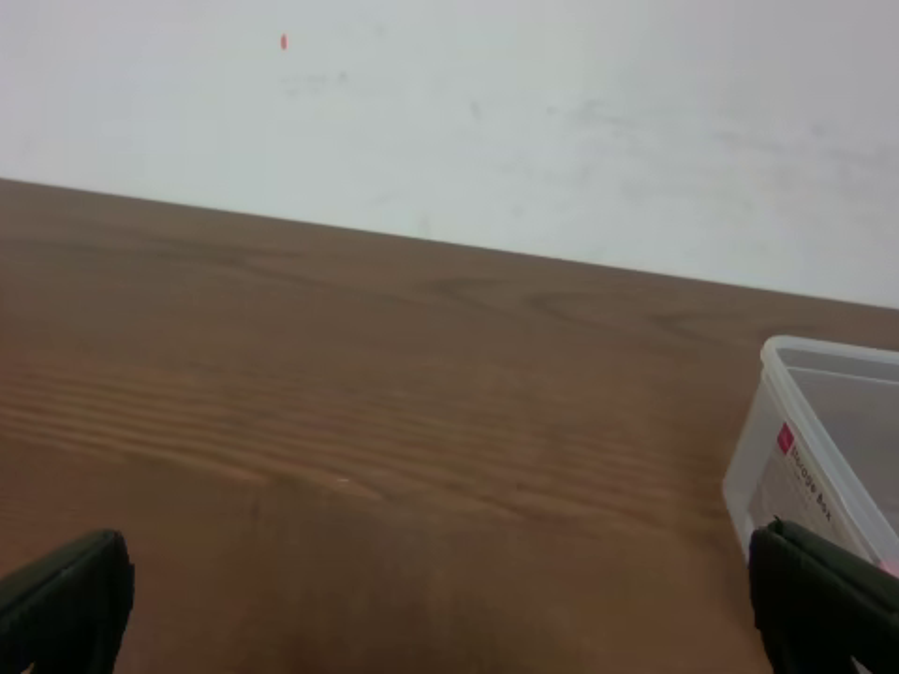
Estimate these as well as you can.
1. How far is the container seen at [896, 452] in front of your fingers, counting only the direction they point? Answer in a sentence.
The forward offset of the container seen at [896, 452] from the gripper's fingertips along the tool axis is 21.6 centimeters.
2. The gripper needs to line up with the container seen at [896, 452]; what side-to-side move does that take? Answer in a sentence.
With respect to the gripper tips, the lateral displacement of the container seen at [896, 452] is 25.3 centimeters right.
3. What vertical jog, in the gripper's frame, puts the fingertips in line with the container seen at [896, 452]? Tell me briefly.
Move the gripper 14.2 centimeters down.
